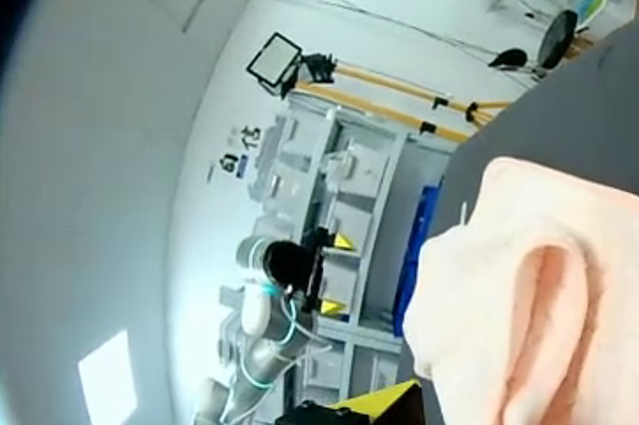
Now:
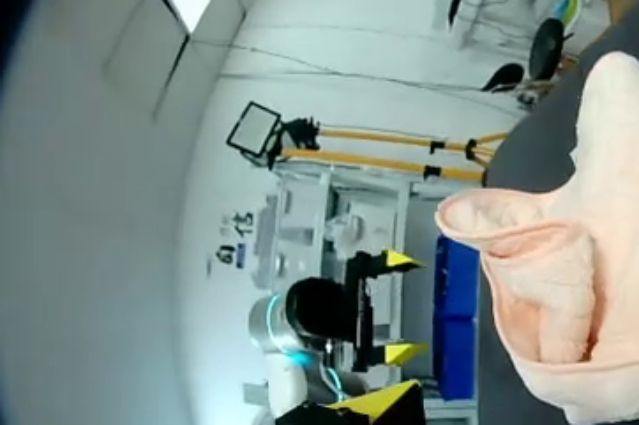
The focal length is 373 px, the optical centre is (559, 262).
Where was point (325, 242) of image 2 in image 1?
[319, 174]
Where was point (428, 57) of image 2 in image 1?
[455, 12]
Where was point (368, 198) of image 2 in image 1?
[366, 139]
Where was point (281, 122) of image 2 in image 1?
[301, 55]
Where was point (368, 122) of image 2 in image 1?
[384, 65]
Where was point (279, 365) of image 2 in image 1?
[254, 293]
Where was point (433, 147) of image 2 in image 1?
[437, 103]
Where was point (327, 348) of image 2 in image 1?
[288, 289]
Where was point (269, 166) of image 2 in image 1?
[282, 96]
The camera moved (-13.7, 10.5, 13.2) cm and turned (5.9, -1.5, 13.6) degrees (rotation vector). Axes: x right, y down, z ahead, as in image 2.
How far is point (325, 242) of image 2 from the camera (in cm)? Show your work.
Same point in image 1: (319, 174)
Lens distortion: too large to triangulate
Estimated depth: about 163.4 cm
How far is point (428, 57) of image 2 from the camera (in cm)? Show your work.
Same point in image 1: (455, 12)
Lens distortion: too large to triangulate
Estimated depth: about 227.6 cm
